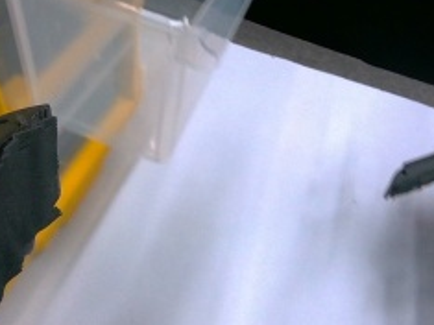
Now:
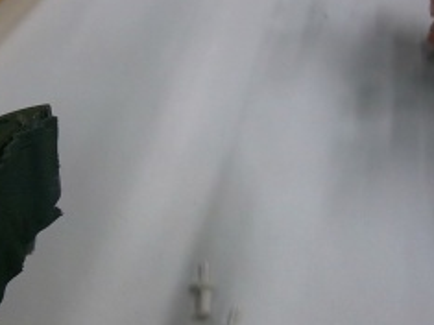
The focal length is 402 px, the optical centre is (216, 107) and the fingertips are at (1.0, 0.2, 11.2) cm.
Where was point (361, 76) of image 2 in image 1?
[386, 263]
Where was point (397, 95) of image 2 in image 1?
[421, 285]
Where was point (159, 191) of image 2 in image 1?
out of view
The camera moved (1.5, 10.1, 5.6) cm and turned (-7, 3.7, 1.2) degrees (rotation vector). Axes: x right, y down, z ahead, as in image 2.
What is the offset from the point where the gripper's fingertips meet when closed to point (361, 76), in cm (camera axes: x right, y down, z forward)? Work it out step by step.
In image 1: (386, 263)
Lens distortion: small
With the camera's turn undone = (386, 263) rotated by (7, -3.7, -1.2) degrees = (353, 203)
Parallax in y = 203 - 76 = 127 px
Pixels from centre = 203 - 107 = 96 px
Depth = (focal length * move down - pixels from centre * move ahead) / parallax = (402 * 10.1 - 96 * 5.6) / 127 = (4060.2 - 537.6) / 127 = 3522.6 / 127 = 27.7 cm
Right of the camera = (x - centre x) * depth / focal length = (361 - 216) * 27.7 / 402 = 10.0 cm
Down from the camera = (y - centre y) * depth / focal length = (76 - 107) * 27.7 / 402 = -2.1 cm
Offset = (right, down, depth) - fingertips = (10.0, -2.1, 27.7) - (1.0, 0.2, 11.2) = (9.0, -2.3, 16.5) cm
Between the fingers? no
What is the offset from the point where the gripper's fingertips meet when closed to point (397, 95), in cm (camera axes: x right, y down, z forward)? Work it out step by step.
In image 1: (421, 285)
Lens distortion: small
With the camera's turn undone = (421, 285) rotated by (7, -3.7, -1.2) degrees = (384, 221)
Parallax in y = 221 - 95 = 126 px
Pixels from centre = 221 - 107 = 114 px
Depth = (focal length * move down - pixels from centre * move ahead) / parallax = (402 * 10.1 - 114 * 5.6) / 126 = (4060.2 - 638.4) / 126 = 3421.8 / 126 = 27.2 cm
Right of the camera = (x - centre x) * depth / focal length = (397 - 216) * 27.2 / 402 = 12.2 cm
Down from the camera = (y - centre y) * depth / focal length = (95 - 107) * 27.2 / 402 = -0.8 cm
Offset = (right, down, depth) - fingertips = (12.2, -0.8, 27.2) - (1.0, 0.2, 11.2) = (11.2, -1.0, 16.0) cm
Between the fingers? no
